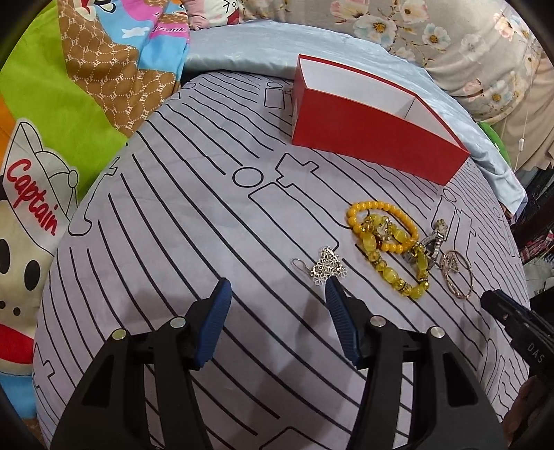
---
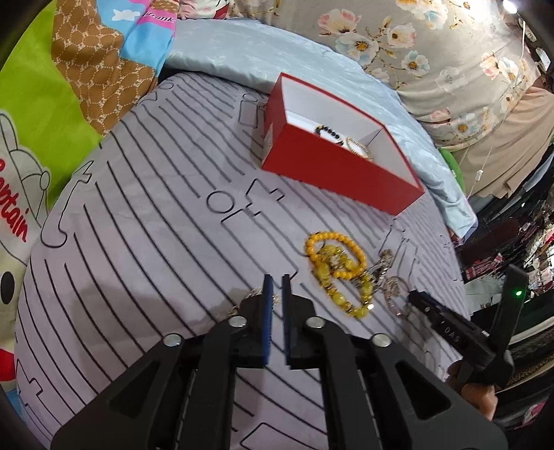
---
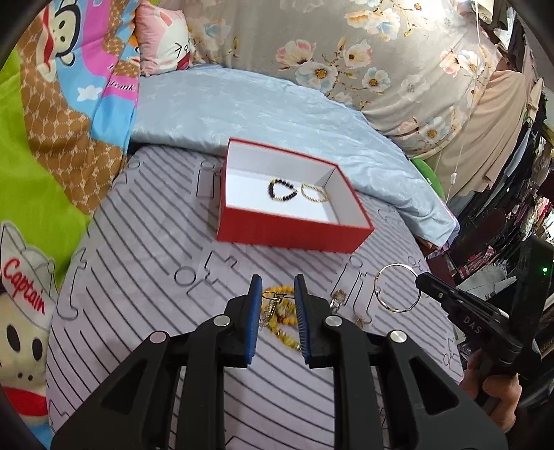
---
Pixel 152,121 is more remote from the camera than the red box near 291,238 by 0.06m.
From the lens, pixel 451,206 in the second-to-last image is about 0.52m away.
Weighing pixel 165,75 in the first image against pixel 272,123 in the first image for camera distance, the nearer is pixel 272,123 in the first image.
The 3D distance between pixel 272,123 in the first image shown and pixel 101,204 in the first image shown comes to 0.20m.
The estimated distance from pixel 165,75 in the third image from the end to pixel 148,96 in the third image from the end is 0.05m.
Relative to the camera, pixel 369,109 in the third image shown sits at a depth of 1.07m.
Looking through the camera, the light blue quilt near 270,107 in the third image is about 0.64m away.
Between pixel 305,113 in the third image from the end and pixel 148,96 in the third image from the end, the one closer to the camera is pixel 305,113 in the third image from the end.
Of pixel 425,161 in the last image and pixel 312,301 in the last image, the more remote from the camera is pixel 425,161 in the last image.
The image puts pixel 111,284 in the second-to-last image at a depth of 0.11m.
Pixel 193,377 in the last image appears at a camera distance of 0.05m.
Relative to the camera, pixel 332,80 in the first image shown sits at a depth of 0.29m.
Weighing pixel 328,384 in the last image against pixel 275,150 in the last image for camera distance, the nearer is pixel 328,384 in the last image.
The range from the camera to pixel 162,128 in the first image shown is 0.20m.
